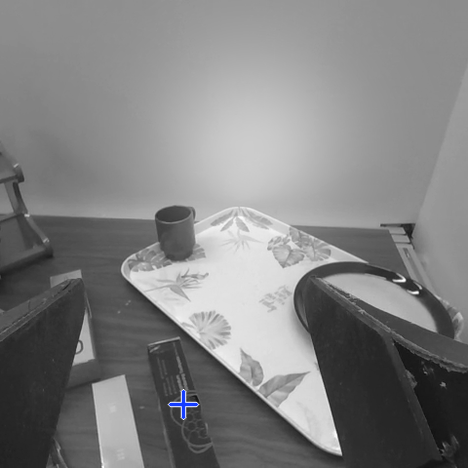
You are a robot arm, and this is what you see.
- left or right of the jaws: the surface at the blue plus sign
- left
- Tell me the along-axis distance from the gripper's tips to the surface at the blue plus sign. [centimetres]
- 4.1 centimetres
